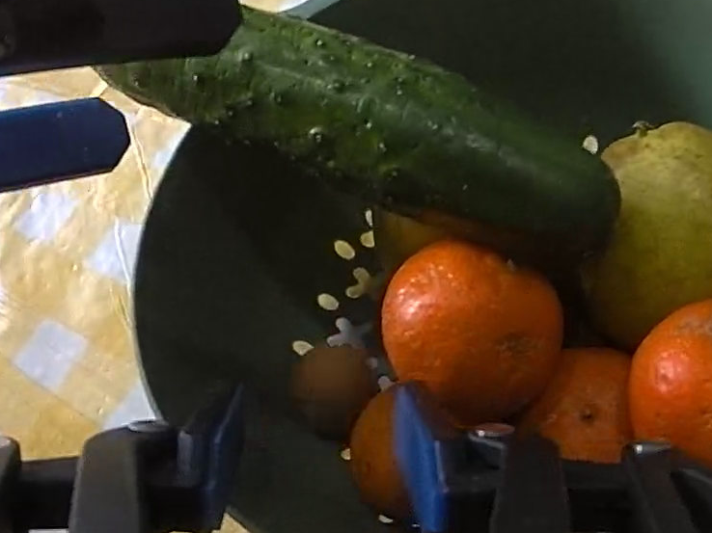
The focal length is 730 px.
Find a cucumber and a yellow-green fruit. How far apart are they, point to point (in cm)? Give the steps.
Cucumber: pixel (397, 131), depth ≈ 16.7 cm
Yellow-green fruit: pixel (698, 226), depth ≈ 16.3 cm
Difference across the image ≈ 7.9 cm
Depth difference = 16.7 − 16.3 = 0.4 cm
Straight-line distance = √(difference across the image² + depth difference²) = √(7.9² + 0.4²) = 7.9 cm
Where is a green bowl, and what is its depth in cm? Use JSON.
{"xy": [596, 44], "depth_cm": 22.4}
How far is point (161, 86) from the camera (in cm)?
19.3
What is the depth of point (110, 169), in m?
0.161
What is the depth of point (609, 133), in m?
0.238
